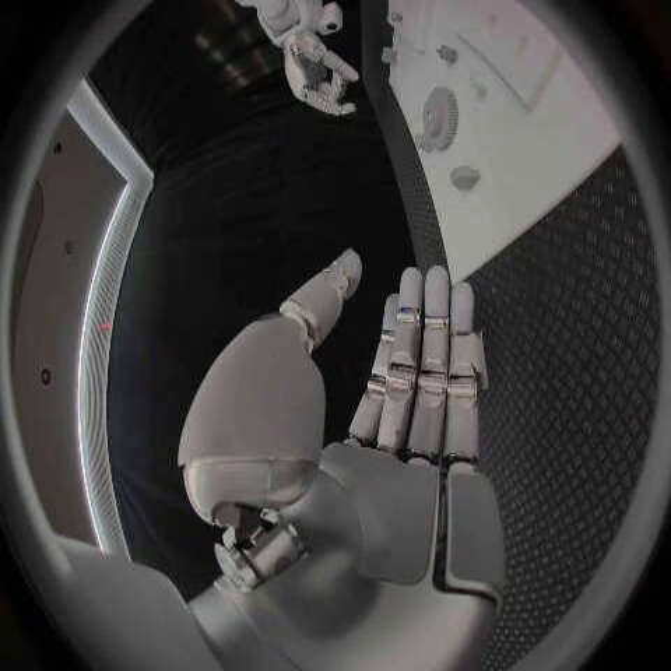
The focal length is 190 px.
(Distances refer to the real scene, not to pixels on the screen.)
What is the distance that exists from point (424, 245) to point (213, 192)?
1.16 m

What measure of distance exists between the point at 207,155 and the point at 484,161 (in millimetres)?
1653

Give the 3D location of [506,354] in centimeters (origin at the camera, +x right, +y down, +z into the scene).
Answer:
(15.0, 1.4, 12.9)

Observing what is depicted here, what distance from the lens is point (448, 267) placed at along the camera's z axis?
0.21 metres

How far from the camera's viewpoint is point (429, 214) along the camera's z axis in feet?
0.78

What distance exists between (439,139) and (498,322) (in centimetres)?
17.1

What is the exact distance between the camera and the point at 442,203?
0.20 m

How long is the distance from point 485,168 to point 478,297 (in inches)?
4.01

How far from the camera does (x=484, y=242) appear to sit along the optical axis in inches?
5.54

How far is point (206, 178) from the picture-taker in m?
0.89

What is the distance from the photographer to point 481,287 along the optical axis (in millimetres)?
158

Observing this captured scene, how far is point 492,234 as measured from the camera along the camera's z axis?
0.13 meters

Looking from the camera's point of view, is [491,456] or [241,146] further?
[241,146]

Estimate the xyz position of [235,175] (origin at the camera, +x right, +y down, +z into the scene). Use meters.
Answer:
(-0.576, -0.712, 0.829)

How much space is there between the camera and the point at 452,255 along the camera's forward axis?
0.653 ft

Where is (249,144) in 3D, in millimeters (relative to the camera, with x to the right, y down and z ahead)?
(-548, -936, 872)

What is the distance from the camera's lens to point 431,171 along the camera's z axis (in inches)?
7.95

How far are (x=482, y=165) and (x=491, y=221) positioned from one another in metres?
0.04

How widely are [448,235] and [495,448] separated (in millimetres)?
201
